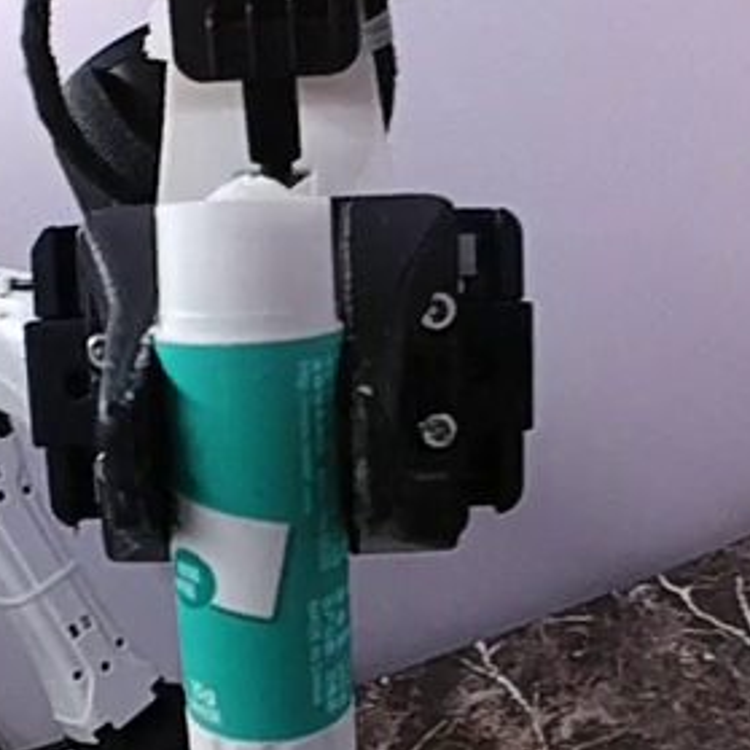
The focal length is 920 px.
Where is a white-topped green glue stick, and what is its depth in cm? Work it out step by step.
Pixel: (251, 331)
Opposite edges: (179, 504), (340, 498)
Size in the image = √((340 − 179)² + (504 − 498)²) = 161 px
Real size ≈ 1.9 cm
Distance = focal length × real size ÷ size in the image = 920 × 1.9 ÷ 161 = 10.9 cm
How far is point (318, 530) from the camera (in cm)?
10.8
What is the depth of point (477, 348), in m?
0.178
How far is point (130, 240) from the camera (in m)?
0.150
